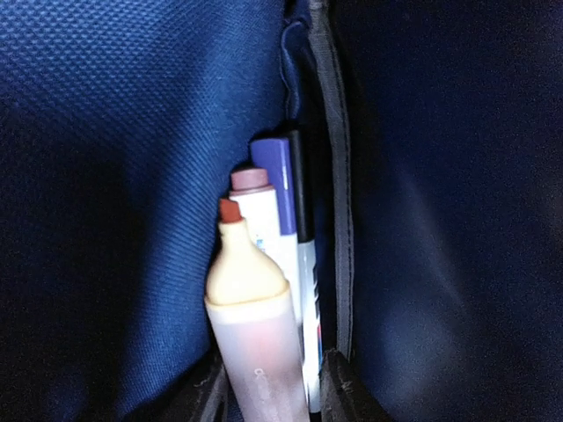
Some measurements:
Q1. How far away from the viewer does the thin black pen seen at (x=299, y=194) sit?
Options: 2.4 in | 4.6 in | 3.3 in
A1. 3.3 in

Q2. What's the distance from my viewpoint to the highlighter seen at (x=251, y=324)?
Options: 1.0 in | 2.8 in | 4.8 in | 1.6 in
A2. 2.8 in

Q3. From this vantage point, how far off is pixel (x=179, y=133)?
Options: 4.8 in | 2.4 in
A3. 2.4 in

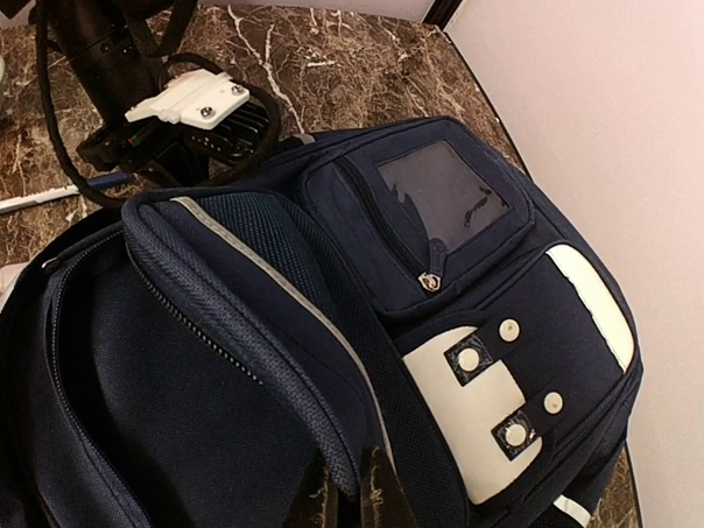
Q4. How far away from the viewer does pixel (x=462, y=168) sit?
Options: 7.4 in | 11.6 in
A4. 11.6 in

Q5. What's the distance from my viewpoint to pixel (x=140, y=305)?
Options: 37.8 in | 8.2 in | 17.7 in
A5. 8.2 in

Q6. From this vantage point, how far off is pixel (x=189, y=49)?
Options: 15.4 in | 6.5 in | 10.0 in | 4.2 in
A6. 15.4 in

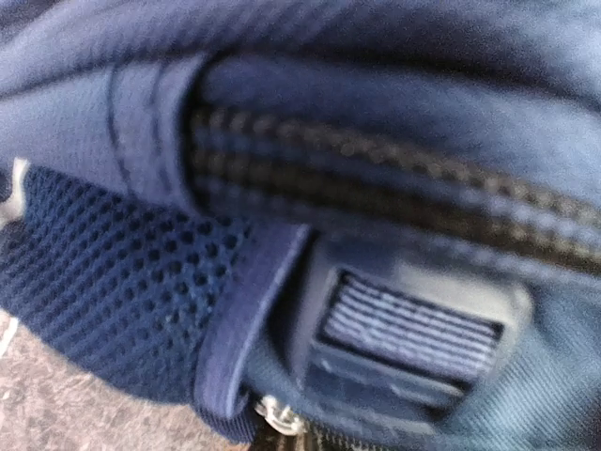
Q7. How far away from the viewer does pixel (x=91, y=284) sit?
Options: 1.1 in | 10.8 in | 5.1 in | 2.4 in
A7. 2.4 in

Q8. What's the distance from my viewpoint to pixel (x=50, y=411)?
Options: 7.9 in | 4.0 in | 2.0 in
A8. 4.0 in

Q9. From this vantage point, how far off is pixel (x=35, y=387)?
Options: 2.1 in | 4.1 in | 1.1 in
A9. 4.1 in

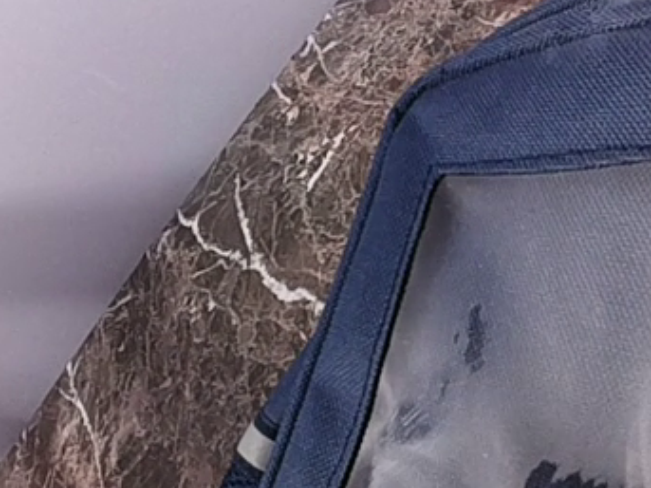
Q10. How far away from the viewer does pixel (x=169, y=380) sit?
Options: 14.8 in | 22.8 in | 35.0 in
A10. 14.8 in

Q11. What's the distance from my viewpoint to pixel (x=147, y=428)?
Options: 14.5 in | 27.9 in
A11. 14.5 in

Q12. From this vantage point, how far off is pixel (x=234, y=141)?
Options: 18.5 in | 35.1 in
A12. 18.5 in

